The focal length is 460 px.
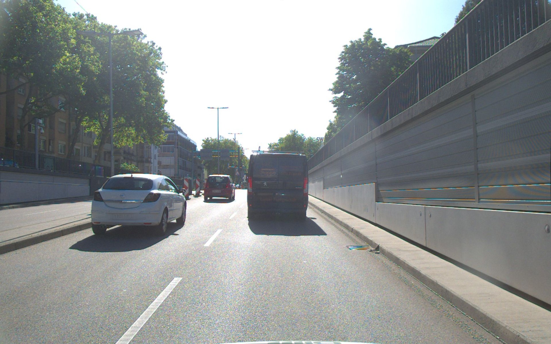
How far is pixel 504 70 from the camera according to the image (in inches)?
220

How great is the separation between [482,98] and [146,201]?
278 inches

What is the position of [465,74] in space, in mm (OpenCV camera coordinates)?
(2625, -1275, 6572)

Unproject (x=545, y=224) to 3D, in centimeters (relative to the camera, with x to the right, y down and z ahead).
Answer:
(279, 55, 487)

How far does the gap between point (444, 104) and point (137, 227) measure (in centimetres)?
670

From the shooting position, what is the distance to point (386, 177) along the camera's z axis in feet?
38.1

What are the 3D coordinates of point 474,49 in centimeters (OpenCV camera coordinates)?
(299, -176, 713)

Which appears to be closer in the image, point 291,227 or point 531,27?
point 531,27

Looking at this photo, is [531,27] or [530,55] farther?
[531,27]

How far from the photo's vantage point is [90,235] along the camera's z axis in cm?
1037

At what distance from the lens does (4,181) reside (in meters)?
24.4

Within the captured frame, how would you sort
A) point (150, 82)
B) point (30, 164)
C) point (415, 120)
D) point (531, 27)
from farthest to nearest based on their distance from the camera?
point (150, 82), point (30, 164), point (415, 120), point (531, 27)

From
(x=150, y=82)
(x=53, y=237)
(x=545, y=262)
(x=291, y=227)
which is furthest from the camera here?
(x=150, y=82)

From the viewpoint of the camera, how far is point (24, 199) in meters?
26.3

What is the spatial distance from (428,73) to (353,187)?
23.4 feet

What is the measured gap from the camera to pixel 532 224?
509 centimetres

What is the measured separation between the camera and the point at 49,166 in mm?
29940

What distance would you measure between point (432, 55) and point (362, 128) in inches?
262

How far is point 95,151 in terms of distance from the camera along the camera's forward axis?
7220cm

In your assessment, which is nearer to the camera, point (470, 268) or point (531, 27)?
point (531, 27)

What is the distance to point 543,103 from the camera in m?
4.97

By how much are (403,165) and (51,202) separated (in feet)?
80.4

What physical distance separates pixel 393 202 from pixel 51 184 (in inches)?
1008
